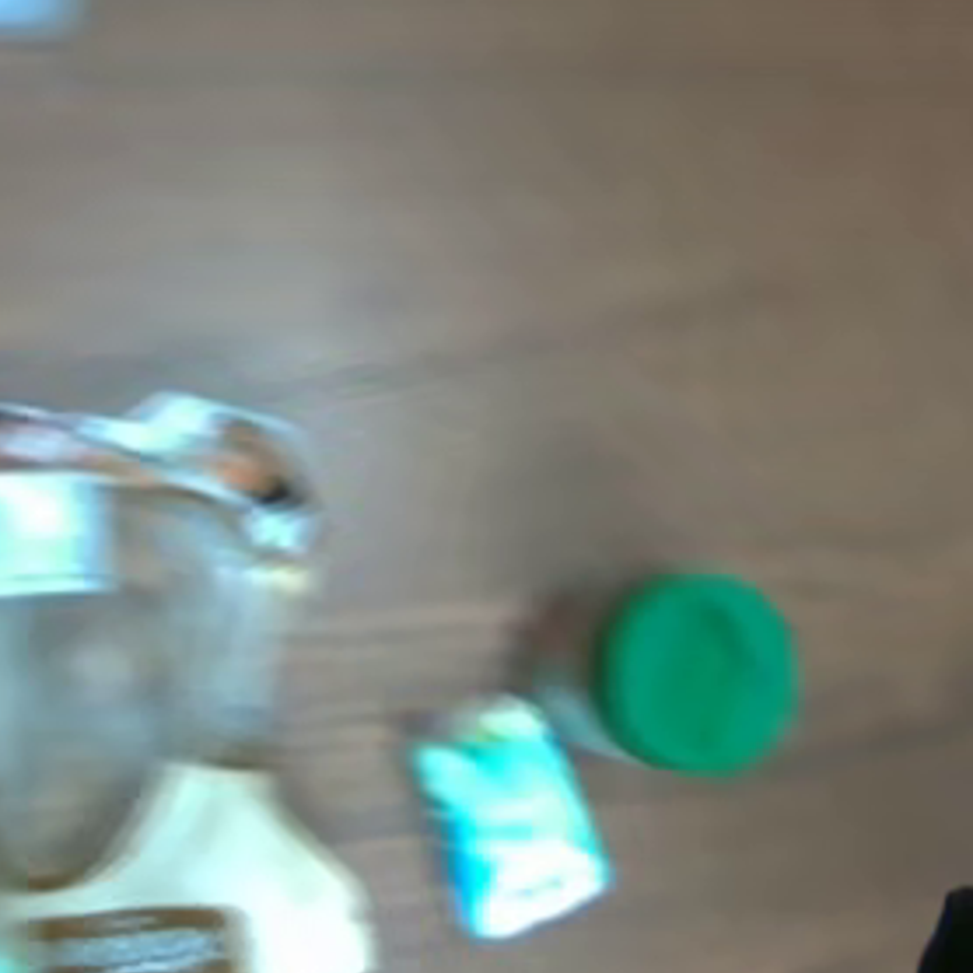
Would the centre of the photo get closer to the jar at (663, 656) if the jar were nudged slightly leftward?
yes
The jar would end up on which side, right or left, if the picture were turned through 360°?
right
